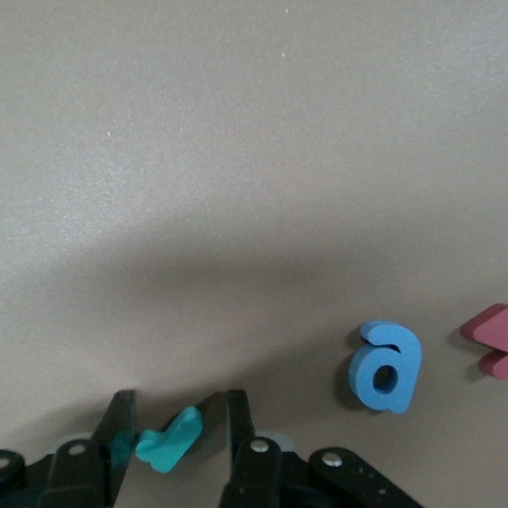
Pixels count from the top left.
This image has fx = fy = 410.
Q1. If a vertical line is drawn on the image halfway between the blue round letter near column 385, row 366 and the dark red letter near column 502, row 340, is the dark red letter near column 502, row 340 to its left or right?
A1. right

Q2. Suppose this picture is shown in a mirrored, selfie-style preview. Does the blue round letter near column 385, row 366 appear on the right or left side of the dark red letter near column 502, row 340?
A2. right

